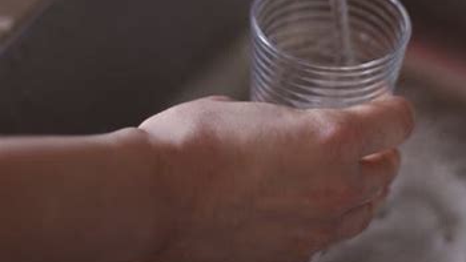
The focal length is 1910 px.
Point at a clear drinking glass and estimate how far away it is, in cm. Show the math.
Pixel: (316, 44)
Endpoints: (250, 49), (409, 39)
Apparent span = sqrt((409 - 250)^2 + (49 - 39)^2) = 159 px
Actual span ≈ 7.5 cm
Depth = focal length * actual span / apparent span = 1910 * 7.5 / 159 = 90.1 cm
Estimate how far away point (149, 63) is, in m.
0.987
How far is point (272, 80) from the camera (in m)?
0.854
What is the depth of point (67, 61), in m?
0.928
